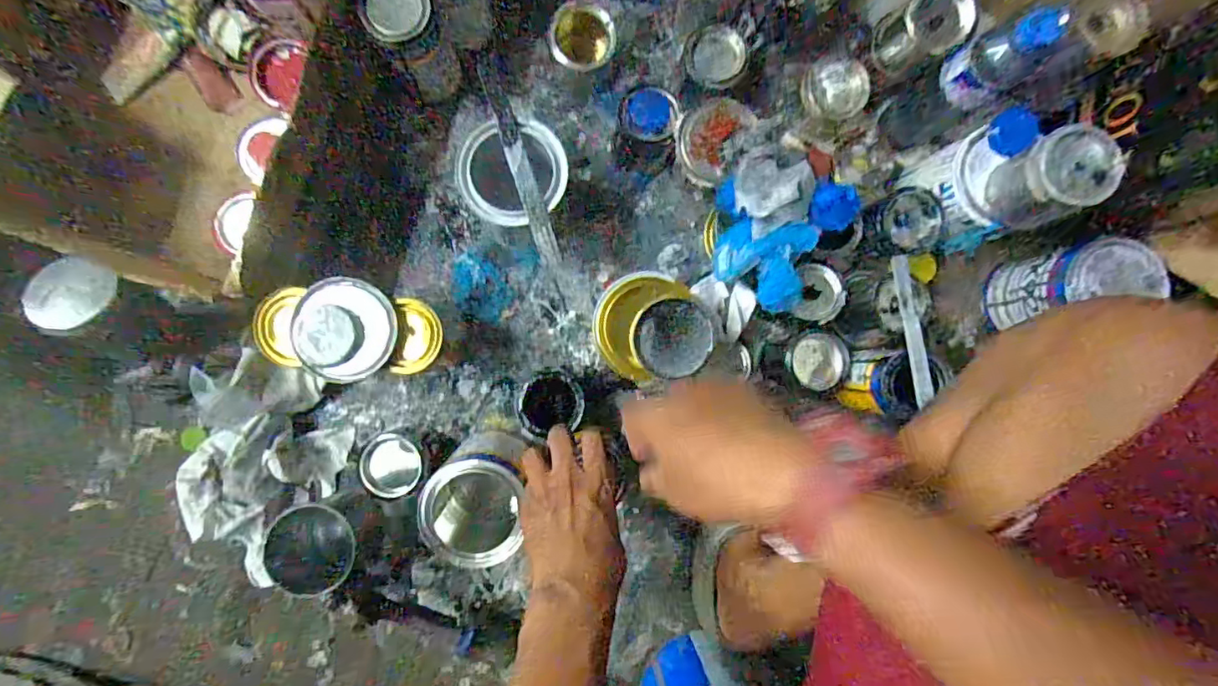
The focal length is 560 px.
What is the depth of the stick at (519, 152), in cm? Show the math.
Opposite edges: (482, 58), (555, 269)
Real size ≈ 21.5 cm
Apparent size = sqrt((555 - 482)^2 + (269 - 58)^2) = 223 px
Depth = focal length * real size / apparent size = 560 * 21.5 / 223 = 54.0 cm
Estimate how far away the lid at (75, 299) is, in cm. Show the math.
Opposite edges: (20, 296), (117, 296)
Real size ≈ 8.9 cm
Apparent size = 117 - 20 = 97 px
Depth = focal length * real size / apparent size = 560 * 8.9 / 97 = 51.4 cm
